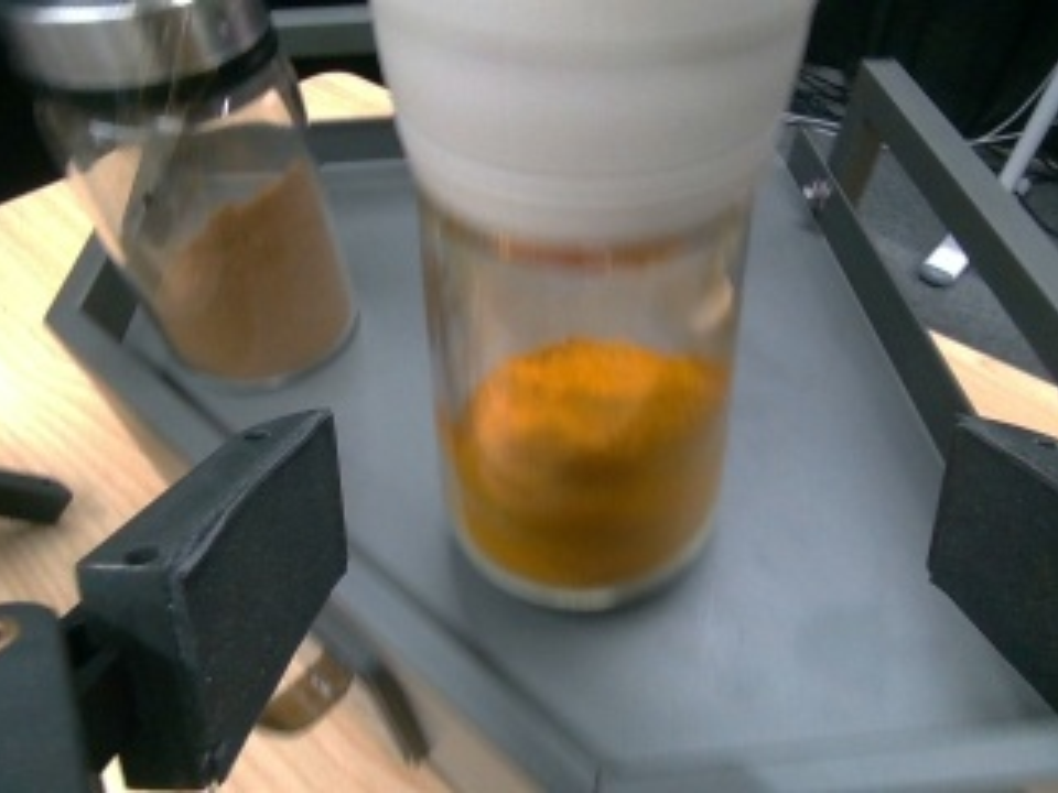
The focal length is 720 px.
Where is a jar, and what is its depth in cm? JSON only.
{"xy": [170, 104], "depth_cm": 15.9}
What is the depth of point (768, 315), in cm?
25.9
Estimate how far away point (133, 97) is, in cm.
15.6
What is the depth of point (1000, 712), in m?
0.17
